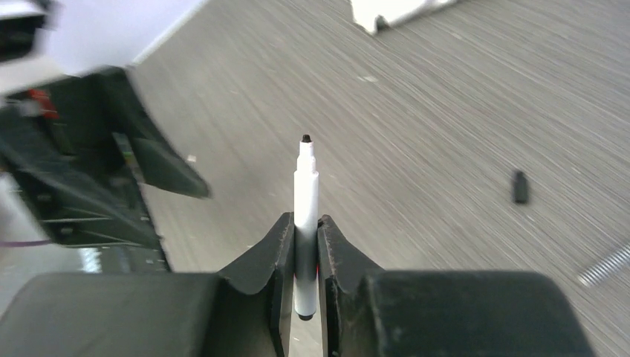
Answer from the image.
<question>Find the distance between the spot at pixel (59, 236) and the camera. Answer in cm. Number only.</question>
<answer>22.3</answer>
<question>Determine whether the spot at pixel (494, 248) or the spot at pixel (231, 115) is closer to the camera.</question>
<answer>spot at pixel (494, 248)</answer>
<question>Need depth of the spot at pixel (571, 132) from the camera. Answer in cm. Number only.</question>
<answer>31.8</answer>
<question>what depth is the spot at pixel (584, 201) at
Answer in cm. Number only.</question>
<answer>29.3</answer>
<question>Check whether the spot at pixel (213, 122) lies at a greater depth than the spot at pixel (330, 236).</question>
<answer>Yes</answer>
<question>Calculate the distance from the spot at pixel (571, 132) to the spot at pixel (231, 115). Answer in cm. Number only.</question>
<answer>43.1</answer>
